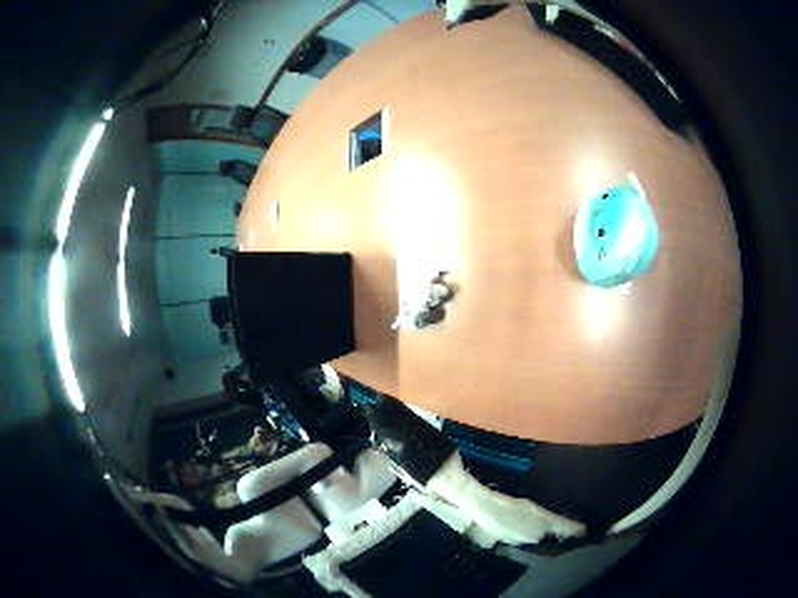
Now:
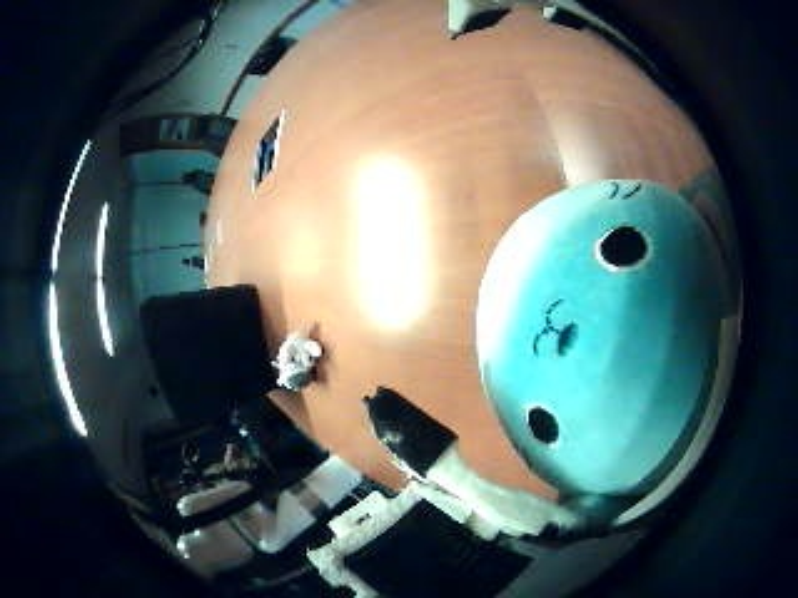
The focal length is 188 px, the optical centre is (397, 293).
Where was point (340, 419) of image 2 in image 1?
[443, 358]
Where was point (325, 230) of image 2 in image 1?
[458, 203]
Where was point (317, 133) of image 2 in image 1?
[440, 135]
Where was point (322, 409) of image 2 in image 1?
[421, 355]
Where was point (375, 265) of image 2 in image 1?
[504, 226]
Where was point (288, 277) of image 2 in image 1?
[406, 240]
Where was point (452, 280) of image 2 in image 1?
[552, 234]
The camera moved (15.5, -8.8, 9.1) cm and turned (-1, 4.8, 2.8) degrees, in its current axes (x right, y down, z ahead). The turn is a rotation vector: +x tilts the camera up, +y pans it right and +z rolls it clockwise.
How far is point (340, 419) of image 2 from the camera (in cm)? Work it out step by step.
Match in image 1: (443, 358)
Lens distortion: too large to triangulate
Depth ≈ 25.8 cm
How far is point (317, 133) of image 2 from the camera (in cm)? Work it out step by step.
Match in image 1: (440, 135)
Lens distortion: too large to triangulate
Depth ≈ 20.0 cm
